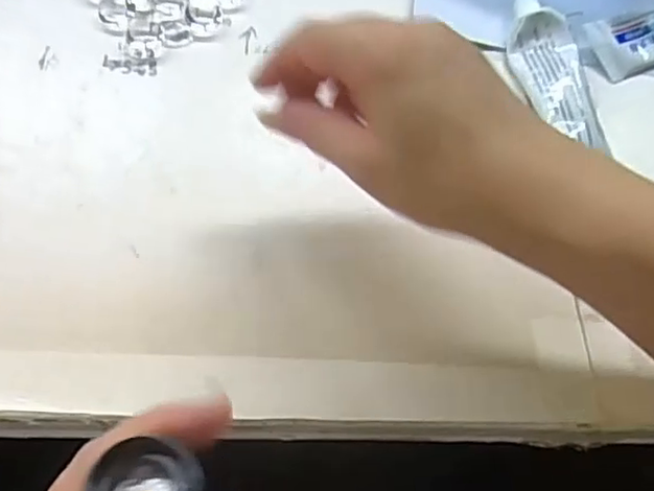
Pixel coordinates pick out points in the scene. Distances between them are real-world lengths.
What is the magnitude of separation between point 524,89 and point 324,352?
0.188m

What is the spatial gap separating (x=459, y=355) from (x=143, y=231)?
0.517ft

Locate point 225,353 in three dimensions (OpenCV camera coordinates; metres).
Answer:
(-0.046, 0.048, 0.295)

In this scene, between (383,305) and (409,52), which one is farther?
(383,305)

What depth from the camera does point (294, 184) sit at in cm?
31.9

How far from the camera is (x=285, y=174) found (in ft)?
1.060

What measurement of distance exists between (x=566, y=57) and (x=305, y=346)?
217 millimetres

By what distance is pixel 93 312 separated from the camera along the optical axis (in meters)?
0.287

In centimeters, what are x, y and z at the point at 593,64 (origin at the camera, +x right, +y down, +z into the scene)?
(15.7, -10.7, 38.7)

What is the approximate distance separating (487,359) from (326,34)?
16.2 centimetres

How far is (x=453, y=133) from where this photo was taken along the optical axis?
22.5 cm

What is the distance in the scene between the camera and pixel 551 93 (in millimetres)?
360

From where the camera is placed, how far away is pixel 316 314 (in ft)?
0.996

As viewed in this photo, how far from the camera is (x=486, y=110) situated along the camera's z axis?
23.1 centimetres

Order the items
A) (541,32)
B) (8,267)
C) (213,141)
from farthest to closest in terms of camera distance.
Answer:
(541,32) > (213,141) > (8,267)

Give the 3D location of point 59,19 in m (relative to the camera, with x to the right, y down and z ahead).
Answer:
(-0.153, -0.129, 0.362)

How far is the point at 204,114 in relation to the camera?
344mm

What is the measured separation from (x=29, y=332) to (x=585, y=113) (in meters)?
0.296

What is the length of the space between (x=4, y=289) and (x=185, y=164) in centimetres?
10.2

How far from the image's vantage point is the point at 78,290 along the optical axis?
290 mm

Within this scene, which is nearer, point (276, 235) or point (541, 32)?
point (276, 235)

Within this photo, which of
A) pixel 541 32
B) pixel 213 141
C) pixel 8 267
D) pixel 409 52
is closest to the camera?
pixel 409 52

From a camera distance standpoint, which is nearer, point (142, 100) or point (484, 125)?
point (484, 125)
